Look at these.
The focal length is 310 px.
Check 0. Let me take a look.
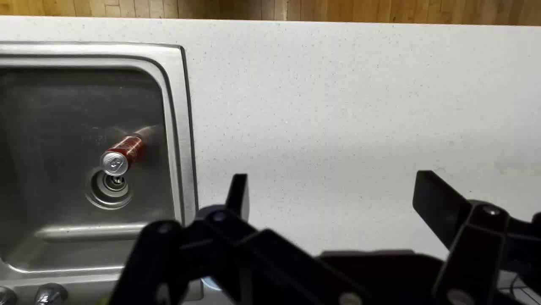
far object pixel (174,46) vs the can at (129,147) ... can at (129,147)
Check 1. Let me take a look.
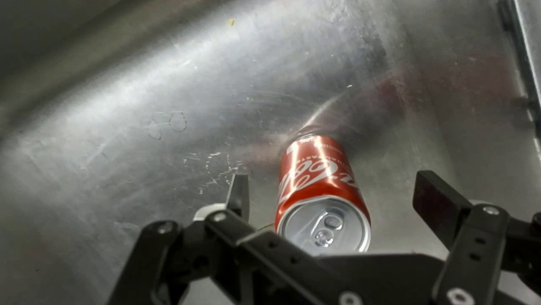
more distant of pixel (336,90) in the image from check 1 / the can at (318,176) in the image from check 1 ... pixel (336,90) in the image from check 1
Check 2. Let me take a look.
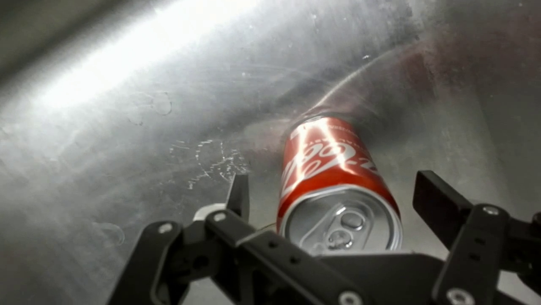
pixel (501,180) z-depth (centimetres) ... 22.6
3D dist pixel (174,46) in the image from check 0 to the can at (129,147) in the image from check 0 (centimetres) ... 24.7
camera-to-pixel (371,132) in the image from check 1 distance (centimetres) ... 26.2
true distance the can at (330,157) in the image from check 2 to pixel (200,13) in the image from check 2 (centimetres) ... 13.0
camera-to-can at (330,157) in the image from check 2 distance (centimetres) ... 15.4
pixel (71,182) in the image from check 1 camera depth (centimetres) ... 28.9
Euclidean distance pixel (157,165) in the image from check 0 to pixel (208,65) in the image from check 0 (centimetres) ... 30.6
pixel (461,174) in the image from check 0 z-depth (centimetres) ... 67.4
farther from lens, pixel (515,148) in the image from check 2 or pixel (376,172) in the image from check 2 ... pixel (515,148) in the image from check 2
